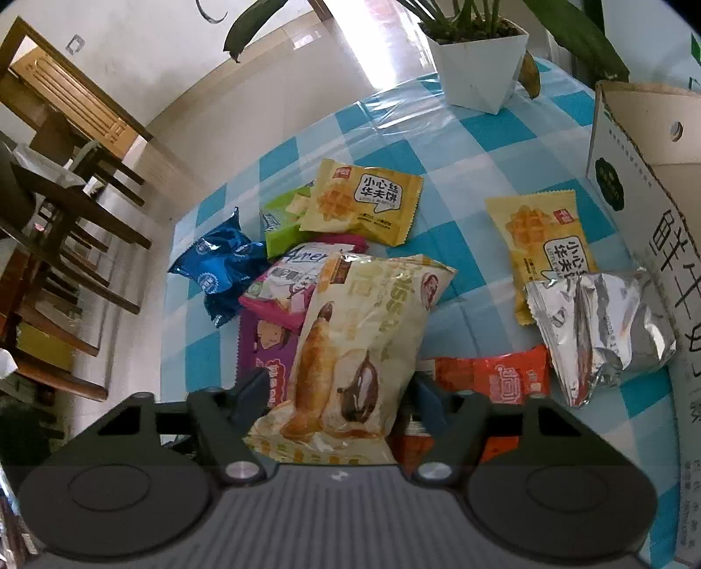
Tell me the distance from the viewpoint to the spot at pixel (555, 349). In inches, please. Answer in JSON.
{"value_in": 6}
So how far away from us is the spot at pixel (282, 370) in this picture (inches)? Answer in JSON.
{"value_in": 8}
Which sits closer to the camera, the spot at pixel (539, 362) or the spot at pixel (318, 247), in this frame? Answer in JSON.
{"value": "spot at pixel (539, 362)"}
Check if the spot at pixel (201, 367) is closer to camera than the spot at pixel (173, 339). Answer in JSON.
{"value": true}
